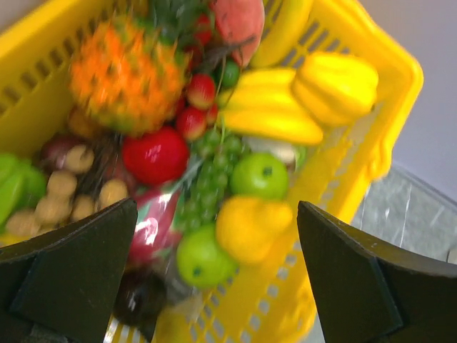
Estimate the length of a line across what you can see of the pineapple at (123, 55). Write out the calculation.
True size ≈ 9.2 cm
Opposite edges: (82, 44), (186, 73)
Apparent size = √((186 − 82)² + (73 − 44)²) = 108 px
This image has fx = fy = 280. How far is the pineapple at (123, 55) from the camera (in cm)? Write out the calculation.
Depth = focal length × true size / apparent size = 280 × 9.2 / 108 = 23.9 cm
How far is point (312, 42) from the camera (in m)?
0.354
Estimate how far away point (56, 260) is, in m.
0.080
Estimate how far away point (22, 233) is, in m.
0.242
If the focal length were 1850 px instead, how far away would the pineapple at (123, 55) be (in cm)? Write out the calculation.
Depth = focal length × true size / apparent size = 1850 × 9.2 / 108 = 157.6 cm
